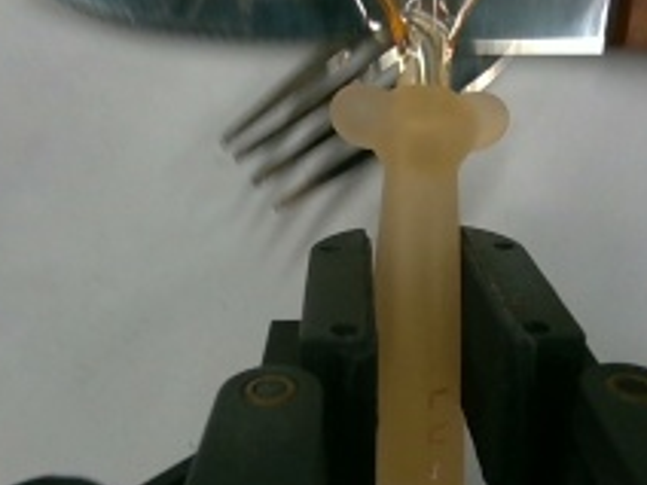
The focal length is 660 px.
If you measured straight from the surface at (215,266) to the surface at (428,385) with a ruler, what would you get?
5.3 cm

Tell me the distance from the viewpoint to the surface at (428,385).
8.8 cm

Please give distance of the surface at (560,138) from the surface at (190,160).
7.0 cm

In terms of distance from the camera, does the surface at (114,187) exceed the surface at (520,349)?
yep

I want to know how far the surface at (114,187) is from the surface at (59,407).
4.3 cm

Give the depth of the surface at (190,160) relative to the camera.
12.5 cm

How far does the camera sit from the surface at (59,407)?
12.7 cm

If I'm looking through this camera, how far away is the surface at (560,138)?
12.4 cm

